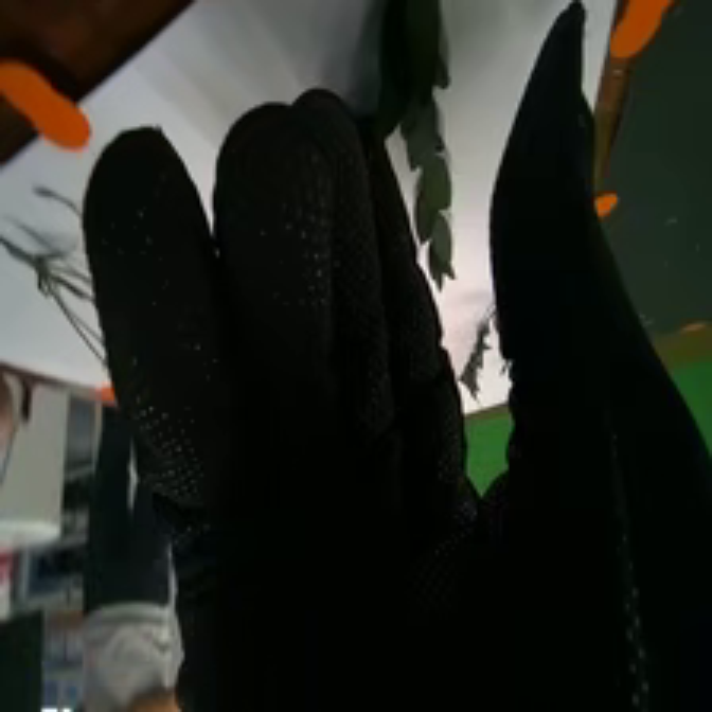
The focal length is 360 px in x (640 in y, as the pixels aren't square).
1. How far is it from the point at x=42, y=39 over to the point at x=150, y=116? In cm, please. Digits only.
2.6
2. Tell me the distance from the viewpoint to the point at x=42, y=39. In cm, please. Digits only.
9.3
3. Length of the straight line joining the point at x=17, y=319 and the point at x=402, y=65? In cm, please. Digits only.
19.9
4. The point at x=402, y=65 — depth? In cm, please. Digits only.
10.4
